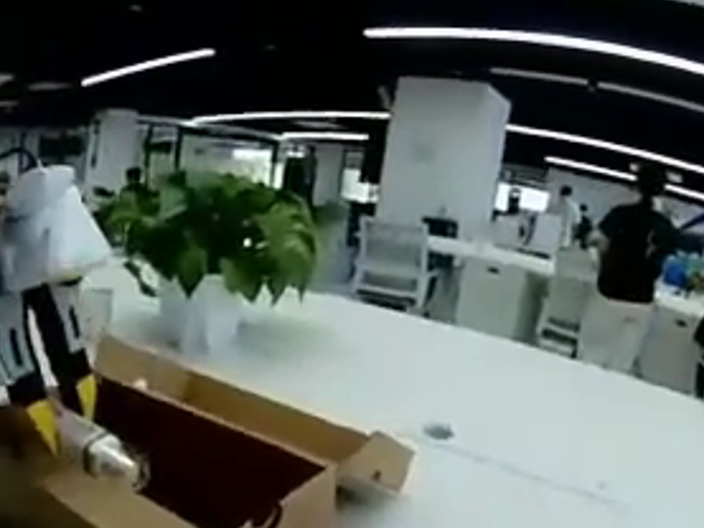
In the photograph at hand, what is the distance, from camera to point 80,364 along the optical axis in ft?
1.205

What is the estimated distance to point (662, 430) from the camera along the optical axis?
0.734 metres

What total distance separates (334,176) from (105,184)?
264.5 cm

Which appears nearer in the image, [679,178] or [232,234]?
[232,234]

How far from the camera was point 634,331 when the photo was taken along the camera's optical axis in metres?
2.631

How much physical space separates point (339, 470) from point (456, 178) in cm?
553.8

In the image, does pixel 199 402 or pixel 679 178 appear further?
pixel 679 178

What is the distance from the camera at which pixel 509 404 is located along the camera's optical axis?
756mm

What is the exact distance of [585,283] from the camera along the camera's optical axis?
2.920 m

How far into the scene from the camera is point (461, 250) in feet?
11.883

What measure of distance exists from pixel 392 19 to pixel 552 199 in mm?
2627

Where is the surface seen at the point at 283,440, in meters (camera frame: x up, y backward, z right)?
(-0.183, -0.539, -0.073)

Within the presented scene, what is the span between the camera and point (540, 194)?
5716 mm

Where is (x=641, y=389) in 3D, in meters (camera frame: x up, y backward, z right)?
(-0.221, -0.942, 0.577)

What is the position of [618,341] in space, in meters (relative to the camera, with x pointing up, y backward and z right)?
(-0.354, -2.647, 1.438)

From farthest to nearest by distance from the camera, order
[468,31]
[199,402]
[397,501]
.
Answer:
1. [468,31]
2. [199,402]
3. [397,501]

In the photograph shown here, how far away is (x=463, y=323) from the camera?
3370mm

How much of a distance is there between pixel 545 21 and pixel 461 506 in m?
4.232

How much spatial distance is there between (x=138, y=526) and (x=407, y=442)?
15.56 inches

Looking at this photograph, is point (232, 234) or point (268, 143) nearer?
point (232, 234)

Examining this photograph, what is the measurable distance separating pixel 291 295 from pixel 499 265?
2181 millimetres

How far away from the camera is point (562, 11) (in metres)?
3.562

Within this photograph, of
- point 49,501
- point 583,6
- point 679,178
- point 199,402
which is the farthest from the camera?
point 679,178
